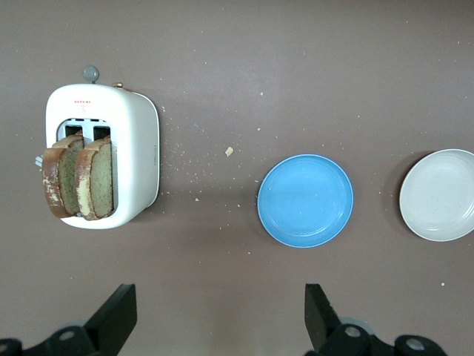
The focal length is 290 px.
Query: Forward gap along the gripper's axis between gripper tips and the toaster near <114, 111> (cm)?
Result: It's 26.8 centimeters.
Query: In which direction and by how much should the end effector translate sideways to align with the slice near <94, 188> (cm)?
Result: Close to 18.3 centimeters to the left.
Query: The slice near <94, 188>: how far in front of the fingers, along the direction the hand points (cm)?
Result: Around 21.8 centimeters forward.
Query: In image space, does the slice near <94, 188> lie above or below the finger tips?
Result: In the photo, the slice near <94, 188> is above the finger tips.
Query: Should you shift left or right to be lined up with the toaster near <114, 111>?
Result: I'd say left.
